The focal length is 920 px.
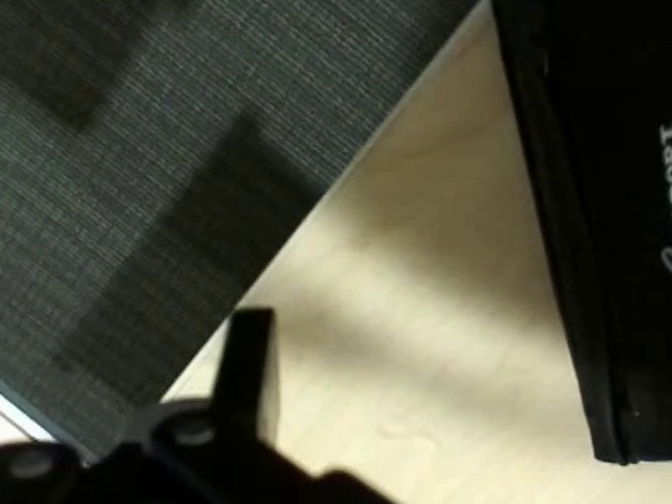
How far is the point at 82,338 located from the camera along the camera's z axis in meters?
1.334

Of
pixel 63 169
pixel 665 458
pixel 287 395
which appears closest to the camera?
pixel 665 458

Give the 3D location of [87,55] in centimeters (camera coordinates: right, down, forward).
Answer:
(-31.4, -24.9, 117.8)

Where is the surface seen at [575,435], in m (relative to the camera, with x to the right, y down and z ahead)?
(0.088, 0.067, 0.336)

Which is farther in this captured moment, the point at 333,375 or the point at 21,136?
the point at 21,136

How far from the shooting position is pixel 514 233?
12.27 inches

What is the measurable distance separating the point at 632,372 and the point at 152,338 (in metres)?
1.077

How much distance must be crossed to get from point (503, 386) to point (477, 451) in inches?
1.19

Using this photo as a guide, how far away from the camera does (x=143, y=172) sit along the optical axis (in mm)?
1223

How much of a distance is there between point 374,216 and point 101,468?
0.211m

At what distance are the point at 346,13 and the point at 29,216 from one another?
52.8 centimetres

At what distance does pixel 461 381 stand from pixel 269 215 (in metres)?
0.887

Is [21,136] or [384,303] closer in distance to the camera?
[384,303]

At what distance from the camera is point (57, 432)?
20.21 inches

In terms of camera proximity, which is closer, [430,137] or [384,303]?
[430,137]

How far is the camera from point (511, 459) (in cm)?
34.5

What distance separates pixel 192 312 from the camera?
1.284 metres

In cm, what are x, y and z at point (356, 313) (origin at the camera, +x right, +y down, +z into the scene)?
(0.7, 2.3, 33.6)

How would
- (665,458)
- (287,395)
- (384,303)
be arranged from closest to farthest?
(665,458) → (384,303) → (287,395)

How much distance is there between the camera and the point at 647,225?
0.286 metres

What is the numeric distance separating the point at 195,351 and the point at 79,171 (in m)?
0.294

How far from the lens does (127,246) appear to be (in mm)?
1269

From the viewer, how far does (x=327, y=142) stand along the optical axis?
1.155m
